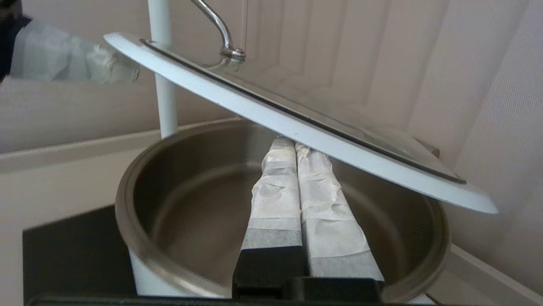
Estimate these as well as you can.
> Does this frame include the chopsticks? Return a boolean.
false
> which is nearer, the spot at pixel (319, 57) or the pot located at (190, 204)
The pot located at (190, 204), it seems.
